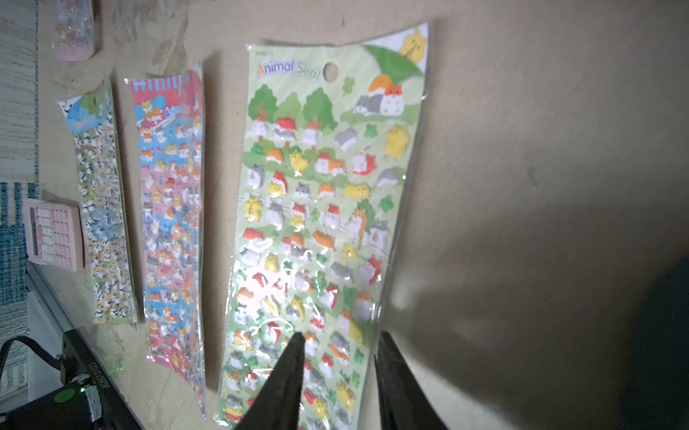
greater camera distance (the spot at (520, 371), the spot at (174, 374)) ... The spot at (174, 374).
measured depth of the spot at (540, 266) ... 8.5 cm.
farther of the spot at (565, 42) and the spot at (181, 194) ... The spot at (181, 194).
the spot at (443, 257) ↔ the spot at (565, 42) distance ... 7.8 cm.
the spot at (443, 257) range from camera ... 10.0 cm.
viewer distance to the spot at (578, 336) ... 8.1 cm.
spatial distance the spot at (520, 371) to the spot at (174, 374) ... 25.6 cm.
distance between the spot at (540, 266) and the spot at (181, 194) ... 21.7 cm.
